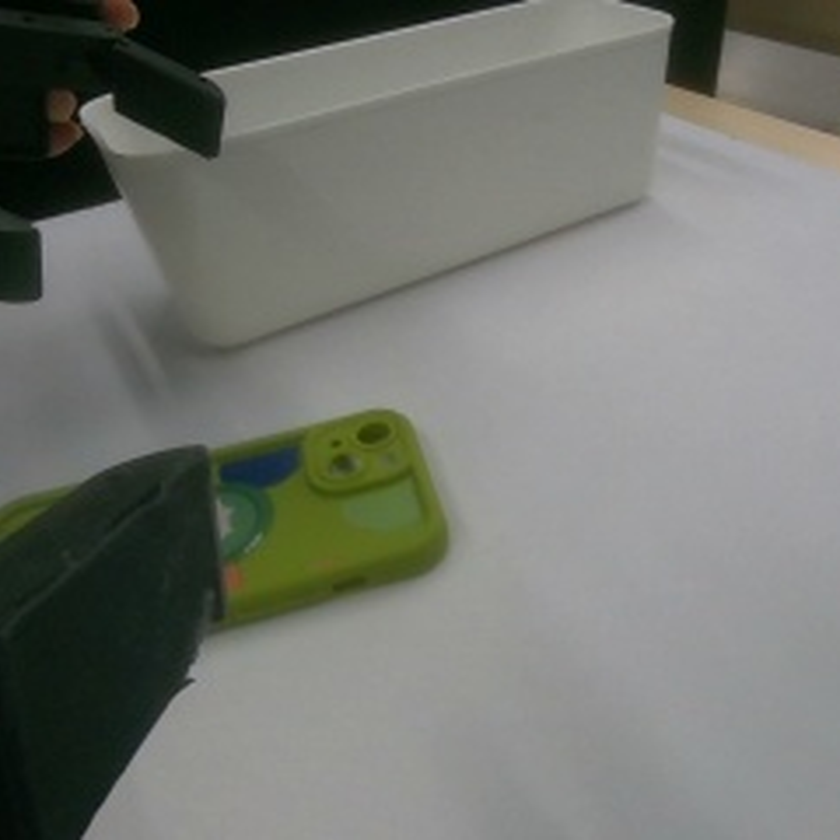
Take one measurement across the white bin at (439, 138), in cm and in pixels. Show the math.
Actual size ≈ 25.7 cm
Edges: (141, 227), (658, 102)
Size in the image = √((658 − 141)² + (227 − 102)²) = 532 px
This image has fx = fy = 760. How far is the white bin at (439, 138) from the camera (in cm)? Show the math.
Depth = focal length × actual size ÷ size in the image = 760 × 25.7 ÷ 532 = 36.7 cm
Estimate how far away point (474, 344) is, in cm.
33.9
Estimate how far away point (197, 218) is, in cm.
30.3
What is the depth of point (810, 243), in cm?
39.2
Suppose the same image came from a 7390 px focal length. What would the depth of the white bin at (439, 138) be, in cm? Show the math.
Depth = focal length × actual size ÷ size in the image = 7390 × 25.7 ÷ 532 = 357.0 cm
